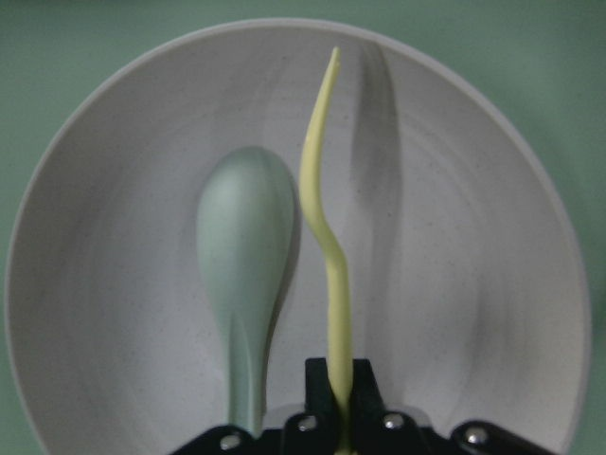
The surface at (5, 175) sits 7.4 inches from the camera.
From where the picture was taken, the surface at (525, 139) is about 5.9 inches away.
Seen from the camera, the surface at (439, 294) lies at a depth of 6.1 inches.
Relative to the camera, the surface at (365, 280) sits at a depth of 6.3 inches.
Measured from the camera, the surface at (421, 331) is 6.2 inches away.
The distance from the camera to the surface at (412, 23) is 6.1 inches.
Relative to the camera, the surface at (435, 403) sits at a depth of 6.1 inches.
